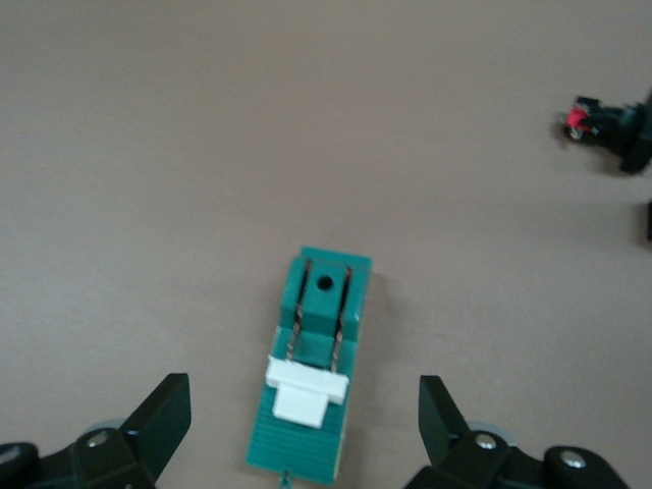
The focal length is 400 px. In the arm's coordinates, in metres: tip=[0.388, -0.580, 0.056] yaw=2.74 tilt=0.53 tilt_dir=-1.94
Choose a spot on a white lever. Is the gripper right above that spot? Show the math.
White lever: at (304, 392)
Going straight down, the gripper lands at: (308, 401)
Offset right in the picture ≈ -0.002 m
Offset up in the picture ≈ 0.005 m
Picture right, in the arm's axes = (cos(yaw), sin(yaw)) = (cos(2.74), sin(2.74)) = (-0.920, 0.391)
Picture up, in the arm's axes = (-sin(yaw), cos(yaw)) = (-0.391, -0.920)
Move = offset right × picture right + offset up × picture up = -0.002 × (-0.920, 0.391) + 0.005 × (-0.391, -0.920) = (0.000, -0.005) m
New position = tip + move = (0.388, -0.580) + (0.000, -0.005) = (0.388, -0.585) m
Distance to move = √(0.000² + (-0.005)²) = 0.005 m
Lined up (within 0.02 m)? 0.005 < 0.02, so yes
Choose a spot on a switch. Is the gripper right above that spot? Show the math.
Switch: at (324, 306)
Going straight down, the gripper lands at: (308, 401)
Offset right in the picture ≈ 0.008 m
Offset up in the picture ≈ 0.045 m
Picture right, in the arm's axes = (cos(yaw), sin(yaw)) = (cos(2.74), sin(2.74)) = (-0.920, 0.391)
Picture up, in the arm's axes = (-sin(yaw), cos(yaw)) = (-0.391, -0.920)
Move = offset right × picture right + offset up × picture up = 0.008 × (-0.920, 0.391) + 0.045 × (-0.391, -0.920) = (-0.025, -0.038) m
New position = tip + move = (0.388, -0.580) + (-0.025, -0.038) = (0.363, -0.618) m
Distance to move = √((-0.025)² + (-0.038)²) = 0.045 m
Lined up (within 0.02 m)? 0.045 ≥ 0.02, so no
